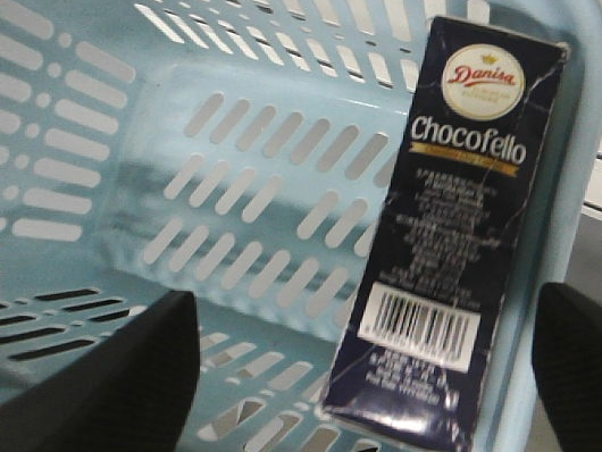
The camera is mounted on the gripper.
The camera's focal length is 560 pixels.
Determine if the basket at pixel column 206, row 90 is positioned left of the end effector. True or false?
True.
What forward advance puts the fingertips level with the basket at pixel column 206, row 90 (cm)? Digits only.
25.1
